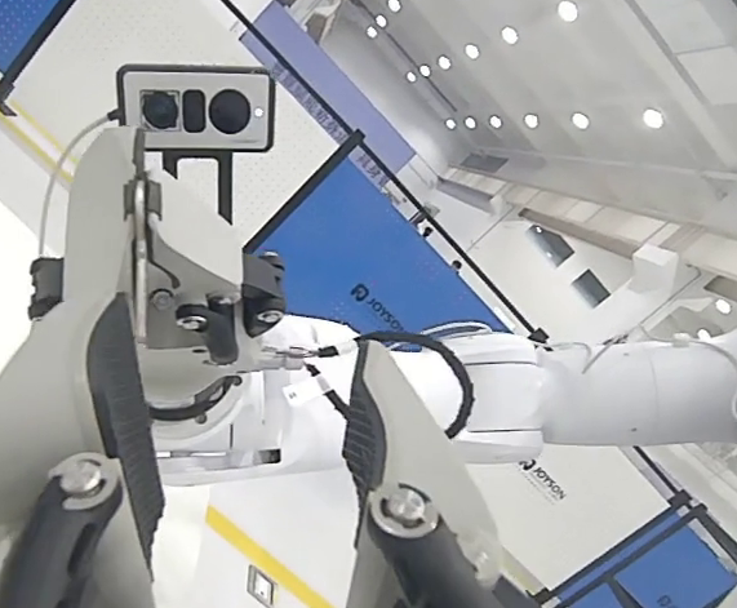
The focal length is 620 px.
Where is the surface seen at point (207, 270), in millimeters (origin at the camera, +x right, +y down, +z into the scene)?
(-44, -9, 166)

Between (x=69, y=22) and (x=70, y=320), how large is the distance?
3286 mm

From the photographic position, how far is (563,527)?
157.98 inches

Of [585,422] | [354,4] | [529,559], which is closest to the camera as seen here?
[585,422]

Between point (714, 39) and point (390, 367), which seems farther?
point (714, 39)

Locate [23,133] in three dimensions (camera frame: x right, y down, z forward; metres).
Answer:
(-1.720, -0.872, 2.929)

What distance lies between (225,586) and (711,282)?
5.641 meters

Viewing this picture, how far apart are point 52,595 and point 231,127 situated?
0.741ft

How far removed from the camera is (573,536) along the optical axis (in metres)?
4.029

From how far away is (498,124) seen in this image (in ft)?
22.903

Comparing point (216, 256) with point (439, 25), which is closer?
point (216, 256)

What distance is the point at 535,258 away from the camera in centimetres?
655.5

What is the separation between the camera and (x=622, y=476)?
395.0 cm

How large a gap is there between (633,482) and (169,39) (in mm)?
3613

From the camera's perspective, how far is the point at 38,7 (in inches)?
108.11

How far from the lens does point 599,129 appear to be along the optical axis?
6.527 metres

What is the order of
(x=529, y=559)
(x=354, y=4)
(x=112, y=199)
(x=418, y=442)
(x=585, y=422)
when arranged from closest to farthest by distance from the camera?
(x=418, y=442) < (x=112, y=199) < (x=585, y=422) < (x=529, y=559) < (x=354, y=4)

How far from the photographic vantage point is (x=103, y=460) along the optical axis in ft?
0.278

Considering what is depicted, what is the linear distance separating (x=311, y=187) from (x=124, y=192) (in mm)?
3072

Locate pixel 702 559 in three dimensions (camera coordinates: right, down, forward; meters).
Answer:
(1.398, 1.071, 2.690)

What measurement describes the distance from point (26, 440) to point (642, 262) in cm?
654.1

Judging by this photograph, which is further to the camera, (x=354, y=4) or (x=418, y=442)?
(x=354, y=4)

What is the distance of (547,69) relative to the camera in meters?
6.384
